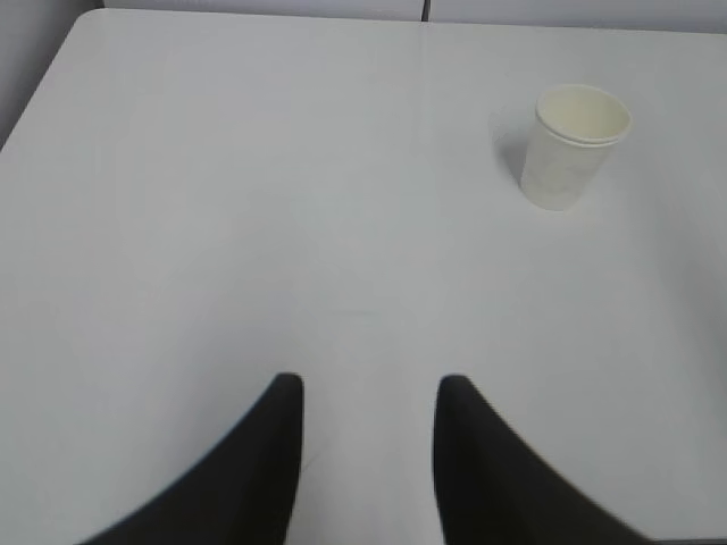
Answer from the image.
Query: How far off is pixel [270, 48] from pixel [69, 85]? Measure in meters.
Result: 0.208
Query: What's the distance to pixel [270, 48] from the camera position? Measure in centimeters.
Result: 62.2
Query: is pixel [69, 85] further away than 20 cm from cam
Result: yep
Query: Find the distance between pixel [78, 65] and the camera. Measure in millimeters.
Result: 584
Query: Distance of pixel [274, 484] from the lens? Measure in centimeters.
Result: 8.3
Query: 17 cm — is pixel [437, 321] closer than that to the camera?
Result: nope
